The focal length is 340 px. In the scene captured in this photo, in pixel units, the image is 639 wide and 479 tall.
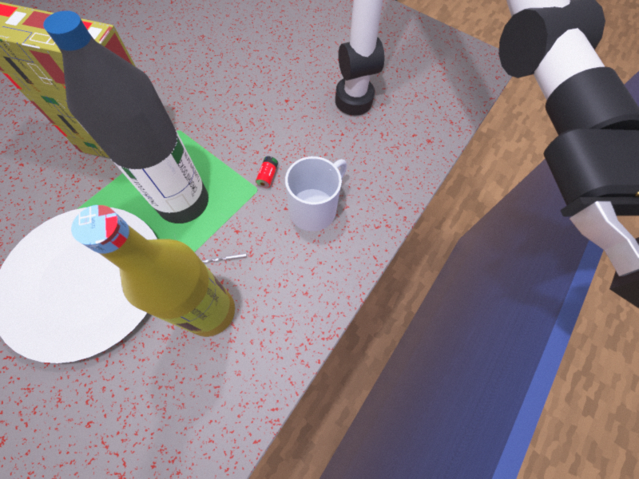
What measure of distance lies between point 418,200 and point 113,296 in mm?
516

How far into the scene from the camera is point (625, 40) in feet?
6.438

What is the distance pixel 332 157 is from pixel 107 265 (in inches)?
16.36

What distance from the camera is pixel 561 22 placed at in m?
0.295

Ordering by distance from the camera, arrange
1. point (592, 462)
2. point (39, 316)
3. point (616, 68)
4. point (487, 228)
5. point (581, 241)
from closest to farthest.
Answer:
point (581, 241) → point (39, 316) → point (487, 228) → point (592, 462) → point (616, 68)

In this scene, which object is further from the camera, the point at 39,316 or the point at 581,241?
the point at 39,316

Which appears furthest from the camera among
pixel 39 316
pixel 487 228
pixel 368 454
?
pixel 487 228

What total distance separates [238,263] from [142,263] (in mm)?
265

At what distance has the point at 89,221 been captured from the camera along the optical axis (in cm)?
23.1

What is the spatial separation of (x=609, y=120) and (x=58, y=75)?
1.936 ft

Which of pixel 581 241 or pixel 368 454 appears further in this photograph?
pixel 368 454

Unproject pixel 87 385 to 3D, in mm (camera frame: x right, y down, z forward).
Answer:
(-318, 200, 462)

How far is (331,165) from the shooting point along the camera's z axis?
1.667ft

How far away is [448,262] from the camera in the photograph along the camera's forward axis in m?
1.313

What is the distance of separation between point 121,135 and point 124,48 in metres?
0.161

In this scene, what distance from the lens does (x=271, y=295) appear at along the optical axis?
52.0 cm

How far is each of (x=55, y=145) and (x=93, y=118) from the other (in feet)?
1.220

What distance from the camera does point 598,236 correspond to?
0.232m

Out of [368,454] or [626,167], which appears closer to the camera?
[626,167]

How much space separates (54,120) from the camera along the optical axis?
530 millimetres

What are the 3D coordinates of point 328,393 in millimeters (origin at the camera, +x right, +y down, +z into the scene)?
(32, 536, 1169)

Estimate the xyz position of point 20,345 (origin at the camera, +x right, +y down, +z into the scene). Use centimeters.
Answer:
(-40.9, 14.5, 46.1)

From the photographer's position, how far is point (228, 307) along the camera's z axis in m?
0.469
